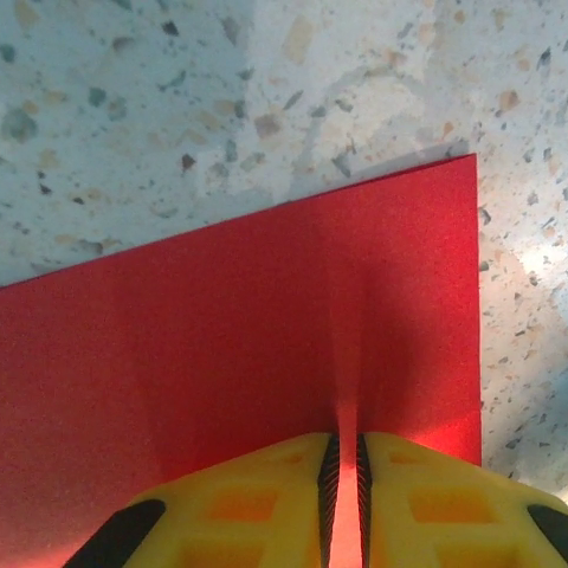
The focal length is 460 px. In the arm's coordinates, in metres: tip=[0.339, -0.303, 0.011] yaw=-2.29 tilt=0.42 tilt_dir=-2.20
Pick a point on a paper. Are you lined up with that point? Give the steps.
Paper: at (258, 320)
Spot straight below the gripper: (345, 452)
Error right in the image ~ -0.015 m
Error up in the image ~ 0.034 m
Image right, in the arm's axes = (cos(yaw), sin(yaw)) = (cos(-2.29), sin(-2.29)) = (-0.659, -0.752)
Image up, in the arm's axes = (-sin(yaw), cos(yaw)) = (0.752, -0.659)
Move = error right * image right + error up * image up = -0.015 * (-0.659, -0.752) + 0.034 * (0.752, -0.659) = (0.035, -0.011) m
Target = tip + move = (0.339, -0.303) + (0.035, -0.011) = (0.374, -0.314) m
Distance to move = sqrt(0.035**2 + (-0.011)**2) = 0.037 m
Lined up (within 0.02 m)? 0.037 >= 0.02, so no
